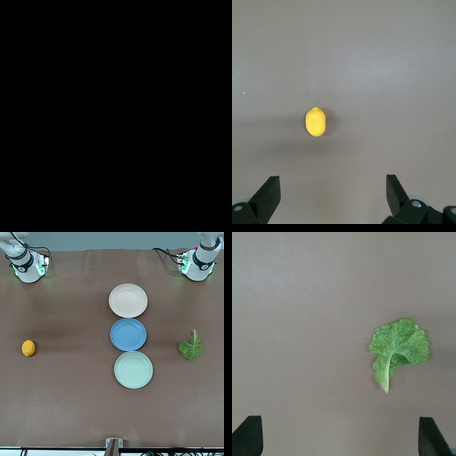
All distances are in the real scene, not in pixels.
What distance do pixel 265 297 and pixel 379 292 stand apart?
0.260 metres

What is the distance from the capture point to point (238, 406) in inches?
26.55

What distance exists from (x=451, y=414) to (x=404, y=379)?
14.5cm

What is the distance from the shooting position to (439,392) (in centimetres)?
63.1

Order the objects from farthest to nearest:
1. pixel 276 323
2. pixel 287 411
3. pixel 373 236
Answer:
pixel 287 411 → pixel 276 323 → pixel 373 236

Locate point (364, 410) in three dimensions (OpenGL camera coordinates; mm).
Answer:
(52, -161, -654)

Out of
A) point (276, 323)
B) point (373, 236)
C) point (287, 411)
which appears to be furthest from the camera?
point (287, 411)

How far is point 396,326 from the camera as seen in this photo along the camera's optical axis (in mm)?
597

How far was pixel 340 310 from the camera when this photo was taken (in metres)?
0.608

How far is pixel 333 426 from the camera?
0.668 meters

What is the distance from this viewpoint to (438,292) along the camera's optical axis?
584mm

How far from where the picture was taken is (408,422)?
65.2 cm

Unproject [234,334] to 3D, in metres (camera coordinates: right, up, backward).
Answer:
(-0.257, 0.022, -0.637)

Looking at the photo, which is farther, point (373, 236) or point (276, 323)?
point (276, 323)

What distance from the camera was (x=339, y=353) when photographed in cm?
62.9

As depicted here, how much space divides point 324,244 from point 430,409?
45.9 cm

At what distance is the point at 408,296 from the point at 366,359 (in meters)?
0.175

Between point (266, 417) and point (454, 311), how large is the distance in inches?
20.38

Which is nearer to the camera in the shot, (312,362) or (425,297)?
(425,297)

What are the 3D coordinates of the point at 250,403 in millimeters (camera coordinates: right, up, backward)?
(-229, -145, -670)

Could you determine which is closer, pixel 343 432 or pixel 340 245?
pixel 340 245

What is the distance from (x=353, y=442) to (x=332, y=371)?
0.622 feet

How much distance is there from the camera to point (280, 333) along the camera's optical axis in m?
0.629
